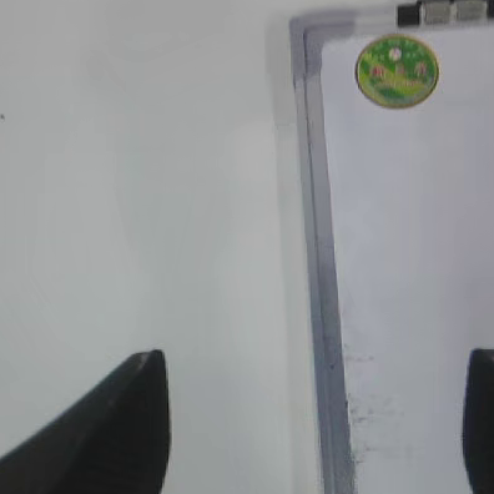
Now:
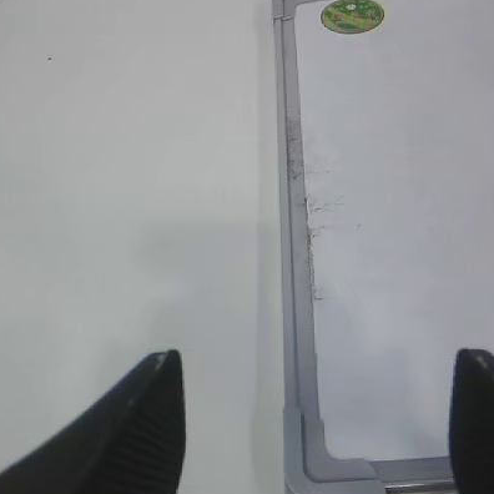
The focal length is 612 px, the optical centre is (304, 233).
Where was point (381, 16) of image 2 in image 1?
[434, 77]
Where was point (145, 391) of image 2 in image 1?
on the gripper
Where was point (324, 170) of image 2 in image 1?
[367, 355]
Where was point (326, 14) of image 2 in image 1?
[362, 66]
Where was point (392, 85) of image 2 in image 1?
[448, 211]
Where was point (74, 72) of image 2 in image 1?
[32, 151]
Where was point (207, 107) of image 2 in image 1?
[214, 230]
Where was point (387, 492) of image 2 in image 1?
out of view
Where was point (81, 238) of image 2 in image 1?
hidden
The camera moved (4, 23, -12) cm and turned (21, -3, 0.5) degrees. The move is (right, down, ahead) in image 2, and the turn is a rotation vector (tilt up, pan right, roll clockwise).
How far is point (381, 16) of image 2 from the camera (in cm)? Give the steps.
Same point in image 1: (434, 77)
Lens distortion: small
Without the rotation = (434, 77) rotated by (-21, 3, -0.5) degrees = (464, 303)
Shift in y = 303 - 16 = 287 px
Pixels from centre = 303 - 233 = 70 px
Depth = (focal length · move down - pixels from centre · move ahead) / shift = (612 · 23 - 70 · (-12)) / 287 = (14076 - (-840)) / 287 = 14916 / 287 = 52.0 cm
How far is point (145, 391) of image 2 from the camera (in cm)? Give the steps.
Same point in image 1: it moves with the camera, so can't triangulate
Depth ≈ 9.9 cm
